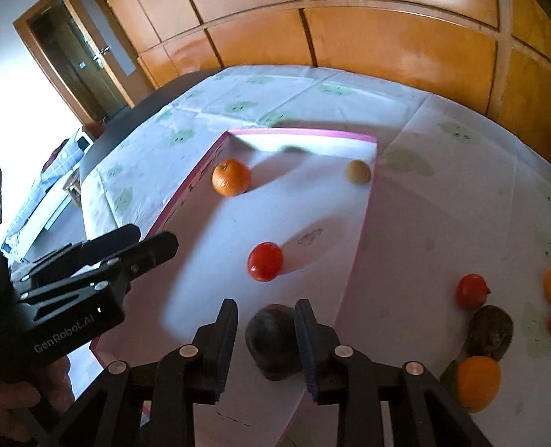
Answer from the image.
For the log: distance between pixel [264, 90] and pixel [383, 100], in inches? 8.4
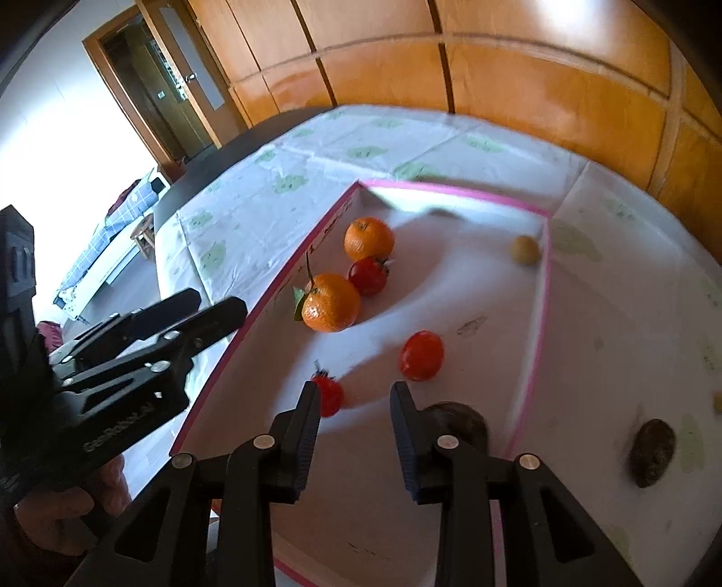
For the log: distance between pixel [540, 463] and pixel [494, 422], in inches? 3.3
